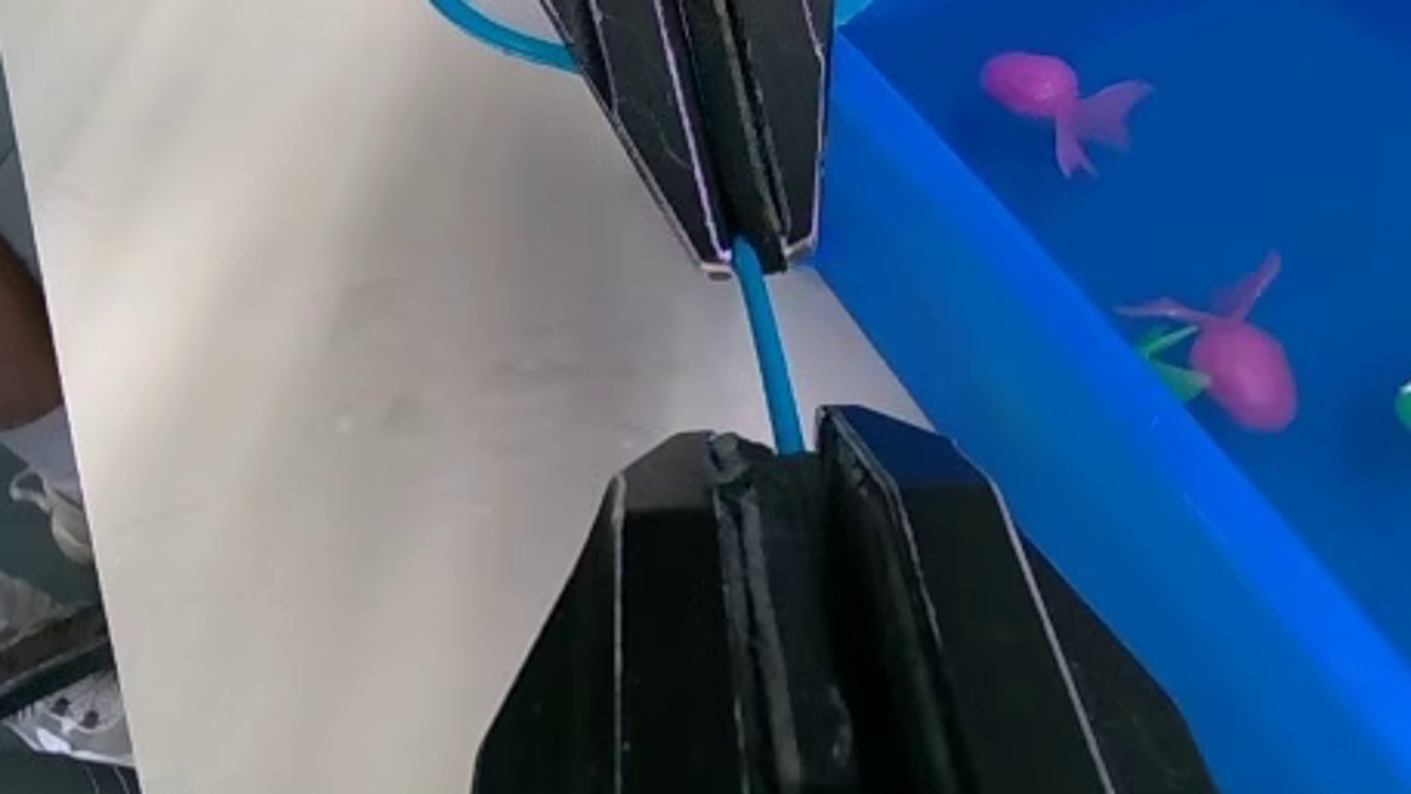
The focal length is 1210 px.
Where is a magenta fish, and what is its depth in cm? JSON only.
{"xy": [1035, 88], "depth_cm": 27.2}
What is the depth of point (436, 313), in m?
0.306
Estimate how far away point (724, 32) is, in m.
0.109
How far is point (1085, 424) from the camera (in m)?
0.182
